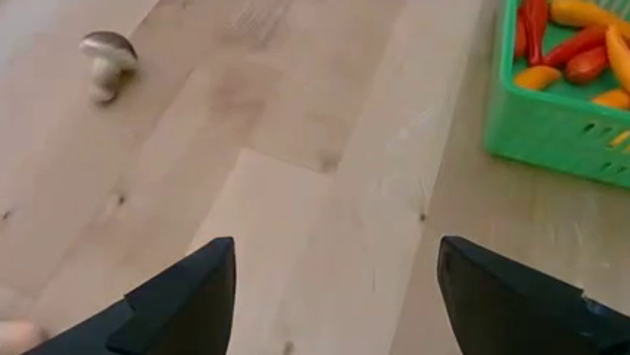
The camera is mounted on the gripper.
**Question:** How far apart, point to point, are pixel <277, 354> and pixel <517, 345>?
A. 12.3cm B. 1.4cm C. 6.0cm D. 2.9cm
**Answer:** A

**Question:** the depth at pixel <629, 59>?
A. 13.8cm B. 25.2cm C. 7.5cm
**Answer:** B

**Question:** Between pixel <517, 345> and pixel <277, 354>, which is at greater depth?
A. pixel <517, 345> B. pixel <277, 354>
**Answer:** B

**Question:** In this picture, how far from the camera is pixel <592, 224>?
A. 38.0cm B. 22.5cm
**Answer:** B

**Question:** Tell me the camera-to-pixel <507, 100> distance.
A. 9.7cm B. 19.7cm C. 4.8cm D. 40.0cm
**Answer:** B

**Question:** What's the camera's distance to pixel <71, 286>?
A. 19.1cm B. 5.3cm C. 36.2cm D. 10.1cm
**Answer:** A

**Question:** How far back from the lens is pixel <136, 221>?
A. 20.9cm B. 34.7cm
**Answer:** A

